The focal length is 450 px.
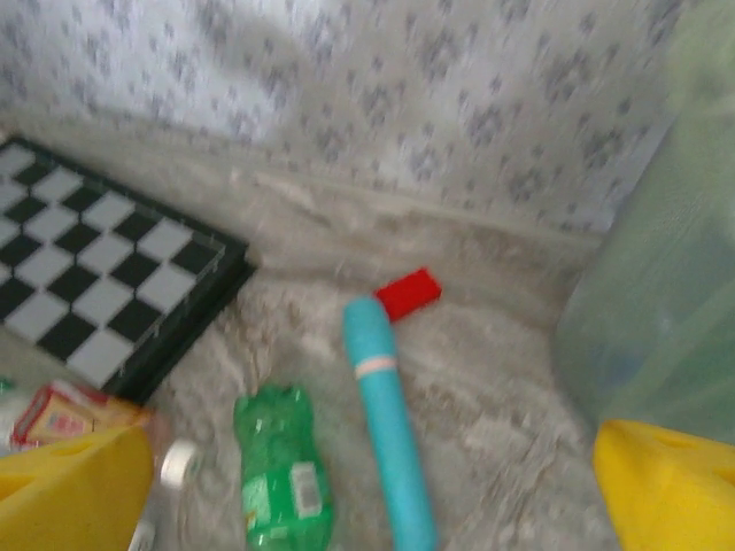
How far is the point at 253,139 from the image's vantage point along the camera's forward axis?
1.858 feet

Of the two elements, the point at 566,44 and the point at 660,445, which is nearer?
the point at 660,445

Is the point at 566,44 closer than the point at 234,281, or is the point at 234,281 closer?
the point at 566,44

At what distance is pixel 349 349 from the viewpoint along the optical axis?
390 millimetres

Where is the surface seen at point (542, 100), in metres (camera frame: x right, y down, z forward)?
(0.163, -0.165, 0.418)

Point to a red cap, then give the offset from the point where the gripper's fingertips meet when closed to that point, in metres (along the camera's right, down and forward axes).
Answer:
(408, 292), offset (0.037, -0.020, 0.338)

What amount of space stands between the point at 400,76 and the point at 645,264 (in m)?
0.29

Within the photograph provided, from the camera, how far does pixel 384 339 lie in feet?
1.26

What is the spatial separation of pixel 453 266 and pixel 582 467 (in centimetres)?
21.9

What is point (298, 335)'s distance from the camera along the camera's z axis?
43.0 centimetres

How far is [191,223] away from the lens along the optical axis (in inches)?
17.94

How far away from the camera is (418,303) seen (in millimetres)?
431

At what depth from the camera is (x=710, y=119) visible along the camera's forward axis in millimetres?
177

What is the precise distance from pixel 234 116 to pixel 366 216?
0.680ft

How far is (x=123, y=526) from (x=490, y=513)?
324 millimetres

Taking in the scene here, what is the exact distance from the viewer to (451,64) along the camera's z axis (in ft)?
1.37

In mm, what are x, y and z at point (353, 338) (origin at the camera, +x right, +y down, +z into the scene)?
(-14, 53, 387)

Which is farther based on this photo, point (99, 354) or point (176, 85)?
point (176, 85)
